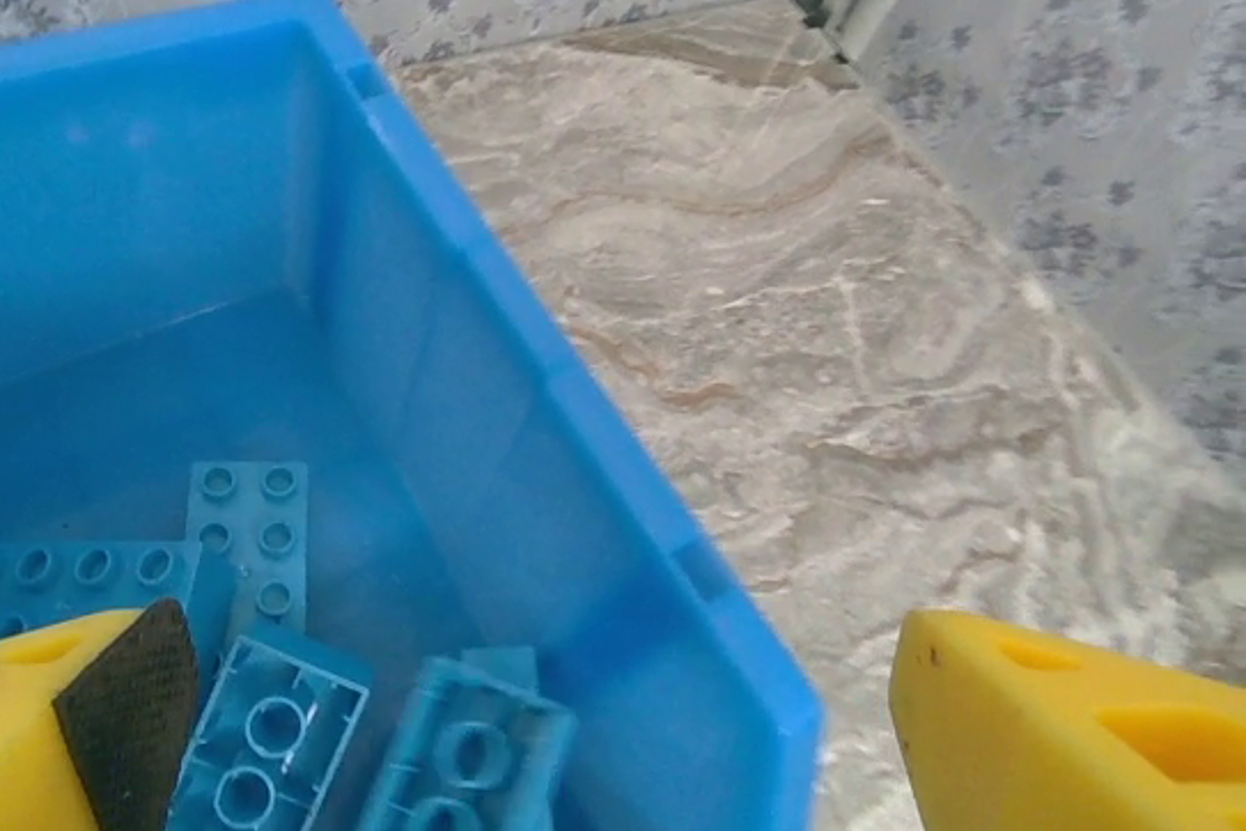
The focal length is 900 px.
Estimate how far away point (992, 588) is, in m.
0.31
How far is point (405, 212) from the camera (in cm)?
21.1
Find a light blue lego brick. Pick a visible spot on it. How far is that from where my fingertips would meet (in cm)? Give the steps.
Where the fingertips would meet: pixel (535, 661), depth ≈ 9.3 cm
Light blue lego brick: pixel (478, 751), depth ≈ 20.6 cm
Forward = object depth − fingertip depth = 20.6 − 9.3 = 11.3 cm
Right of the fingertips ≈ -1.2 cm
Down from the fingertips ≈ 6.4 cm
Straight-line distance = √(forward² + right² + down²) = √(11.3² + (-1.2)² + 6.4²) = 13.0 cm
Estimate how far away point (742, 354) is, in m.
0.34
